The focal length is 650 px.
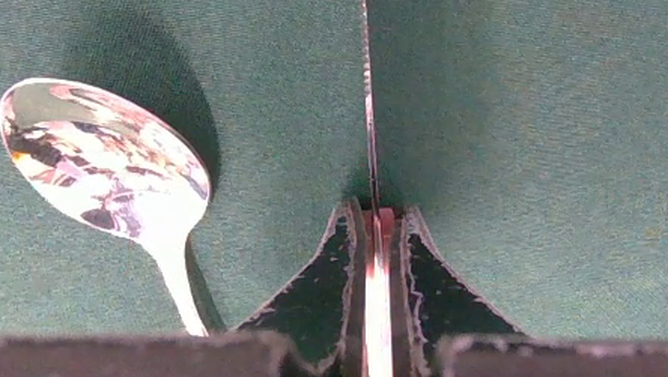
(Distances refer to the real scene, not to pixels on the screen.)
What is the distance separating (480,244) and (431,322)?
78 mm

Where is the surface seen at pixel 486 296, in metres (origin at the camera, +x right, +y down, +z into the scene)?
(0.040, 0.028, 0.167)

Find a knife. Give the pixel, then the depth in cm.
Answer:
[361,8], 12.2 cm

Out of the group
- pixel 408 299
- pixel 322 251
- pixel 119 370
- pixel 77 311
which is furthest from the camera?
pixel 77 311

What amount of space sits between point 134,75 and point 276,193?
0.039m

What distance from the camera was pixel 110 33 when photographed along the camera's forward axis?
12.6cm

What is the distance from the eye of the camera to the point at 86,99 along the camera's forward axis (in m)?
0.117

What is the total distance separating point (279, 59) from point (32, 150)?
4.7 centimetres

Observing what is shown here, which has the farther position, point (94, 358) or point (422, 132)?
point (422, 132)

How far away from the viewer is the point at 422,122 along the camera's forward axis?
0.137m

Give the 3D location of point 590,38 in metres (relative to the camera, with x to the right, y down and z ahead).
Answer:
(0.052, -0.030, 0.125)

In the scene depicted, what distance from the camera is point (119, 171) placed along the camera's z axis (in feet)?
0.422

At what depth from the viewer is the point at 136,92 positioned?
133mm

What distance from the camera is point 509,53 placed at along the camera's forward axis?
127mm

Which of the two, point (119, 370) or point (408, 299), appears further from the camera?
point (408, 299)

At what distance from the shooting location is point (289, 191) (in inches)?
5.82

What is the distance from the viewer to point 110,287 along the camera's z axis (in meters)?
0.165

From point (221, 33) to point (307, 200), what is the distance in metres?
0.043
